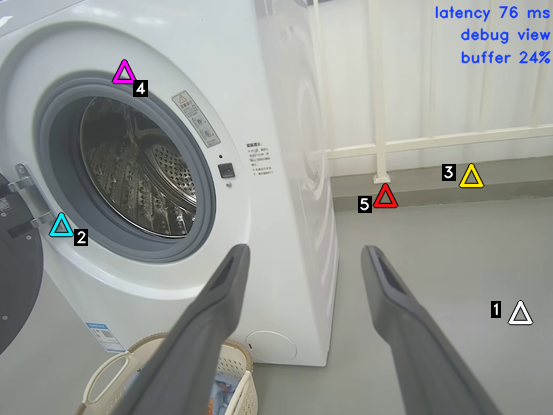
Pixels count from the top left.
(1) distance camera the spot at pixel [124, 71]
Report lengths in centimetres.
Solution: 41.4cm
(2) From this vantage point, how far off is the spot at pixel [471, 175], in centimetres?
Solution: 113.6cm
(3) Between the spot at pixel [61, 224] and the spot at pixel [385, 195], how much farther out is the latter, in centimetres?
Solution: 59.6cm
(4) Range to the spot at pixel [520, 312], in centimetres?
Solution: 59.3cm
